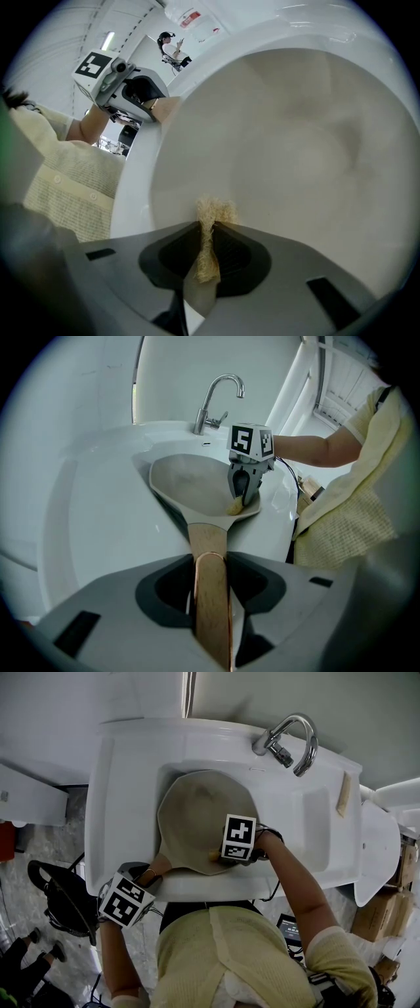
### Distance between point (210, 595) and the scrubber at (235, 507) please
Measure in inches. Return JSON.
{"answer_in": 8.3}

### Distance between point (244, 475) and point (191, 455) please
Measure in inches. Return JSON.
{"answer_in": 8.3}

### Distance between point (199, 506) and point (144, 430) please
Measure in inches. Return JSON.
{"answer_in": 12.5}

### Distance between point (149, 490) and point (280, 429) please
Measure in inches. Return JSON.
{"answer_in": 60.7}

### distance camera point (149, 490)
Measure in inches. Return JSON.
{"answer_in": 6.0}

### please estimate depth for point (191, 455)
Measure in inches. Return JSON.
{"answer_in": 13.4}

